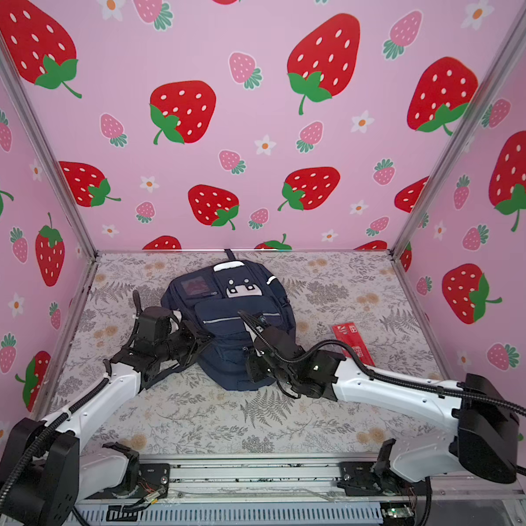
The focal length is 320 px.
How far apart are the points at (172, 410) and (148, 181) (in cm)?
70.9
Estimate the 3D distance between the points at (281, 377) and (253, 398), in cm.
27.5
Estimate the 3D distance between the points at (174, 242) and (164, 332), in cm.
63.0
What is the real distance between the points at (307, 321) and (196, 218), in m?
0.54
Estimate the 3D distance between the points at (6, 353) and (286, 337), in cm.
69.5
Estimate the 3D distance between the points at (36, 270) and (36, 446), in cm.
66.6
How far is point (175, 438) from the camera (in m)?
0.82
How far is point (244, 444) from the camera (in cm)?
81.2
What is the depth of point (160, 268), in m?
1.20
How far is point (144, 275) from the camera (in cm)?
117.6
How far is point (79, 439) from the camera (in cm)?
44.3
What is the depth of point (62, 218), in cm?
109.5
